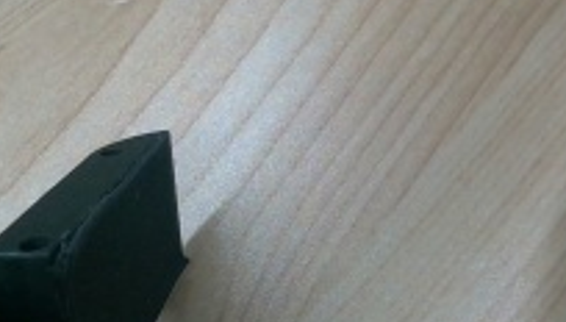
Compared with the spot at pixel column 165, row 112, is the spot at pixel column 442, row 276 farther from the camera?
1. Yes
2. No
Answer:
2
Compared with the spot at pixel column 59, row 267, is the spot at pixel column 387, row 59 farther from the camera?
1. No
2. Yes
Answer:
2
For this image, determine the depth of the spot at pixel column 517, row 98.
1. 5.2 cm
2. 2.4 cm
3. 11.3 cm
Answer:
3
what's the real distance the spot at pixel column 165, row 112 to the spot at pixel column 517, row 98
1. 13.0 cm
2. 24.3 cm
3. 6.9 cm
Answer:
3
Estimate depth: the spot at pixel column 15, row 167.
1. 5.8 cm
2. 12.0 cm
3. 24.9 cm
Answer:
2
Compute the depth of the spot at pixel column 348, row 217 in camera coordinates.
1. 7.5 cm
2. 10.7 cm
Answer:
2
So how far is the spot at pixel column 59, row 267 from the spot at pixel column 387, row 59?
1. 16.0 cm
2. 7.8 cm
3. 3.8 cm
Answer:
2
